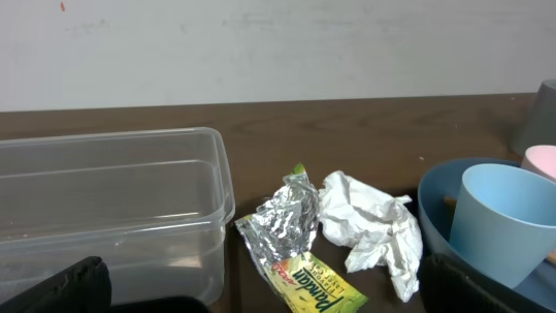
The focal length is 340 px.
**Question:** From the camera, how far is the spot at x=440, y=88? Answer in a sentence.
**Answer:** The camera's distance to the spot at x=440, y=88 comes out to 66.8 centimetres.

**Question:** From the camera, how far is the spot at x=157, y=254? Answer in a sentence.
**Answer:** The camera's distance to the spot at x=157, y=254 comes out to 21.8 centimetres.

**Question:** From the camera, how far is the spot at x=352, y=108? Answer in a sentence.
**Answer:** The camera's distance to the spot at x=352, y=108 comes out to 61.0 centimetres.

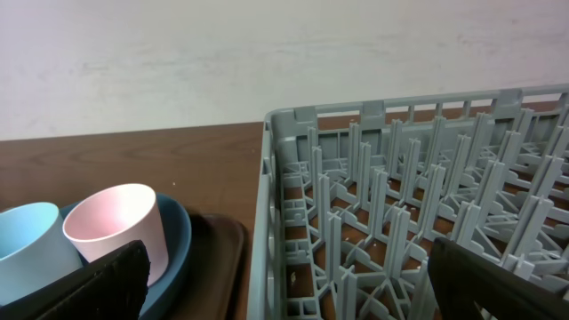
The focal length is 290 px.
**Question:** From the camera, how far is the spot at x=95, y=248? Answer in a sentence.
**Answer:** The camera's distance to the spot at x=95, y=248 comes out to 22.6 centimetres.

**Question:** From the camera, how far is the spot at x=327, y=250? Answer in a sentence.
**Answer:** The camera's distance to the spot at x=327, y=250 comes out to 23.8 centimetres.

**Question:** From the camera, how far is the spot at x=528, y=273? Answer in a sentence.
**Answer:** The camera's distance to the spot at x=528, y=273 comes out to 23.7 centimetres.

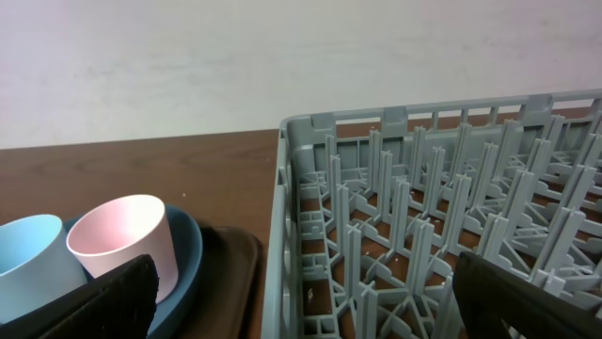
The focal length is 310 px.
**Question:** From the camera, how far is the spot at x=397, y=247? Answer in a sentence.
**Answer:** The camera's distance to the spot at x=397, y=247 comes out to 30.0 centimetres.

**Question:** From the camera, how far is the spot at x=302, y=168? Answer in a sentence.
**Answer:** The camera's distance to the spot at x=302, y=168 comes out to 42.1 centimetres.

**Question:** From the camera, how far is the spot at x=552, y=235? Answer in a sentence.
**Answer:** The camera's distance to the spot at x=552, y=235 comes out to 24.5 centimetres.

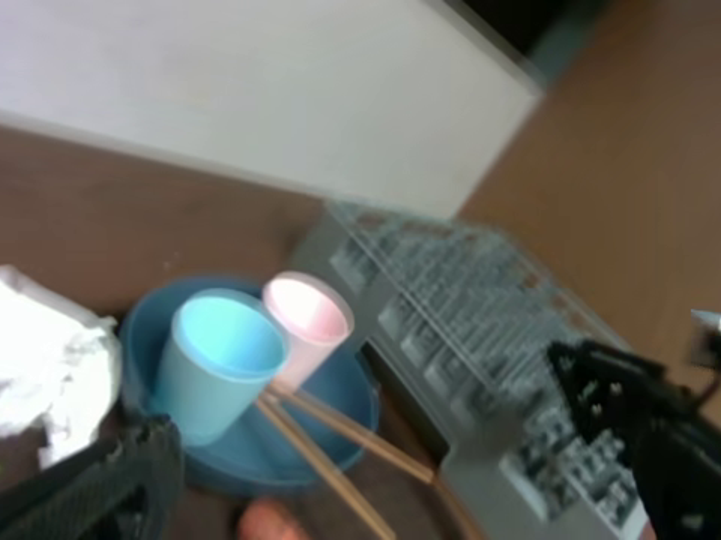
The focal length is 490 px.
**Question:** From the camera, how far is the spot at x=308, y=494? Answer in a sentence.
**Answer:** The camera's distance to the spot at x=308, y=494 comes out to 36.6 centimetres.

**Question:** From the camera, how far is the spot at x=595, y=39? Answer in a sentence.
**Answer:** The camera's distance to the spot at x=595, y=39 comes out to 97.2 centimetres.

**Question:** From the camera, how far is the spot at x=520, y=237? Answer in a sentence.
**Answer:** The camera's distance to the spot at x=520, y=237 comes out to 104.6 centimetres.

